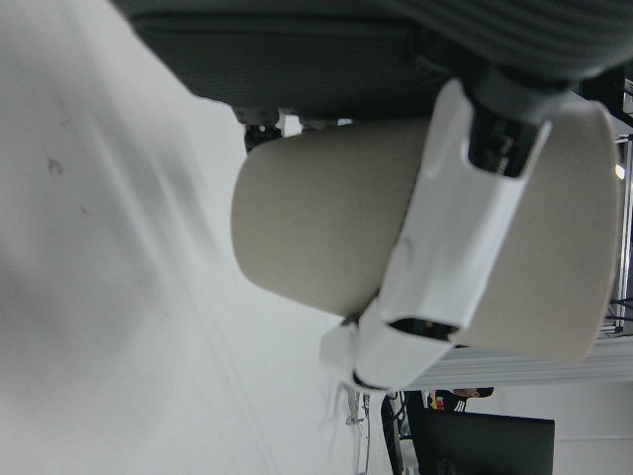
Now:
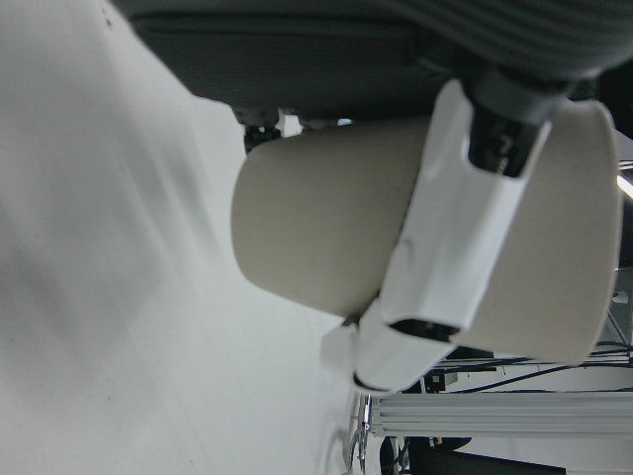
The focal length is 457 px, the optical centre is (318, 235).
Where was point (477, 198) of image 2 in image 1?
moved
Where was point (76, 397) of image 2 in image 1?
[145, 309]
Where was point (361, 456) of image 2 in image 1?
[365, 406]
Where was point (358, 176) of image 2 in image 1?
moved
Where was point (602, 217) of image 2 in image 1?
moved
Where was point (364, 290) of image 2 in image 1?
moved
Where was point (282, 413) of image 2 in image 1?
[297, 356]
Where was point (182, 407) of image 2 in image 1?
[220, 333]
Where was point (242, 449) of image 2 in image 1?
[267, 380]
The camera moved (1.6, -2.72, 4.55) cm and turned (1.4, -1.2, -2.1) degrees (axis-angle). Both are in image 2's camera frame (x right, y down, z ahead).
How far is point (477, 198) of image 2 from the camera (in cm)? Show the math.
Same point in image 1: it moved, so can't triangulate
Depth ≈ 7.7 cm
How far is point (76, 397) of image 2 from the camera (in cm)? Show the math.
Same point in image 1: (145, 309)
Lens distortion: small
With the camera's turn undone = (145, 309) rotated by (-1.4, 1.2, 2.1) degrees = (152, 314)
Shift in y = 314 − 397 = -83 px
Pixels from centre = 314 − 235 = 79 px
Depth = (focal length × move down − pixels from centre × move ahead) / shift = (457 × (-2.72) − 79 × 4.55) / (-83) = (-1243.04 − 359.45) / (-83) = -1602.49 / (-83) = 19.3 cm
